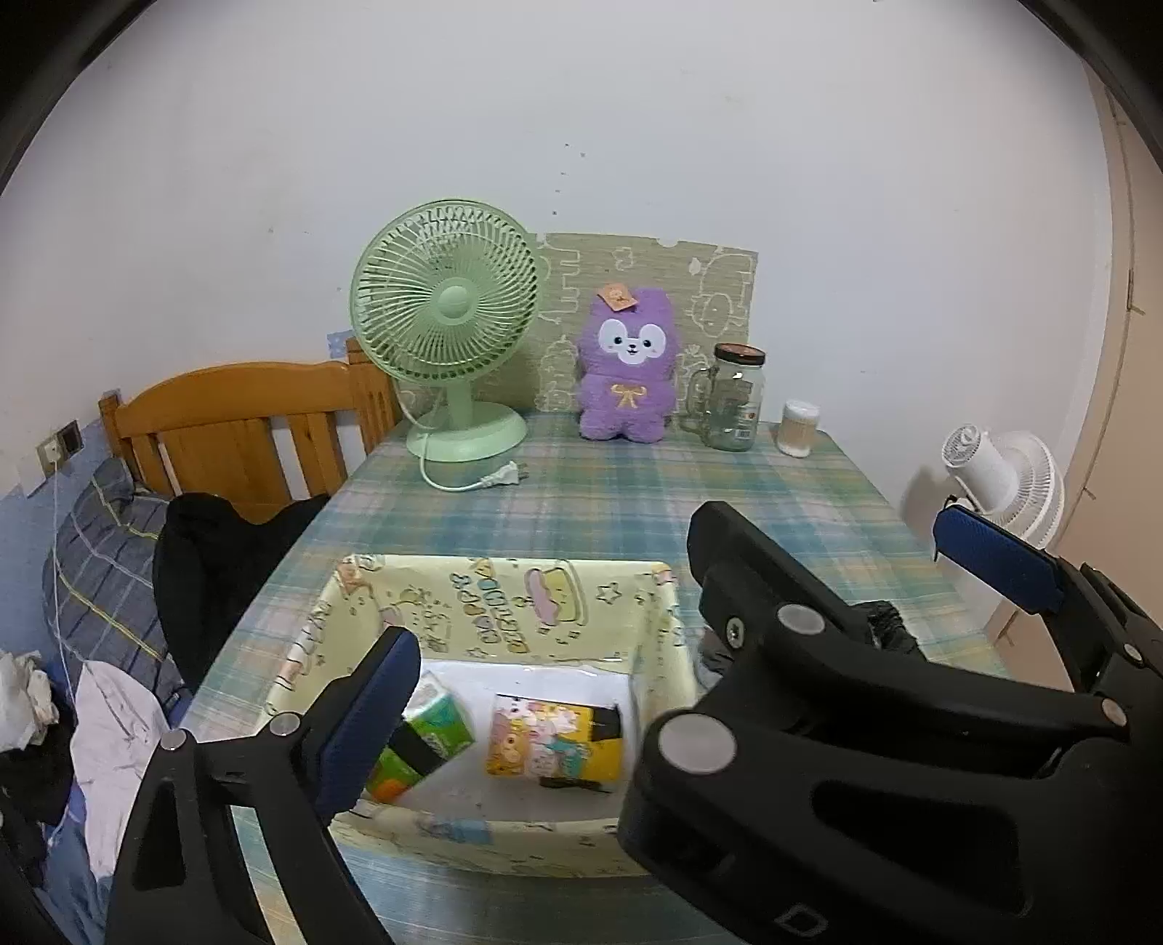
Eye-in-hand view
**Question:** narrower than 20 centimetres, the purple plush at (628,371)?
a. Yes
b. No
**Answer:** a

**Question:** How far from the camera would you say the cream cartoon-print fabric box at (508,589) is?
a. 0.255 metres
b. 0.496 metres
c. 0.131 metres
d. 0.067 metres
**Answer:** a

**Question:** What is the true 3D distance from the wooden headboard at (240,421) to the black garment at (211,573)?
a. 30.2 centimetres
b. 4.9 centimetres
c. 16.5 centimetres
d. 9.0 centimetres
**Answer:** a

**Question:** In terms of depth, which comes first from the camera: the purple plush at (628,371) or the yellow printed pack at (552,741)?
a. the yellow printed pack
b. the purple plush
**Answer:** a

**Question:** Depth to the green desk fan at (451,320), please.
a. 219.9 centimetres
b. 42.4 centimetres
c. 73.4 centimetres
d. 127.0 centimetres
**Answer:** b

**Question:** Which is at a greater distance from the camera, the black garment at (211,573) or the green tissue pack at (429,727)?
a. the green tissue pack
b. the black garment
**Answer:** b

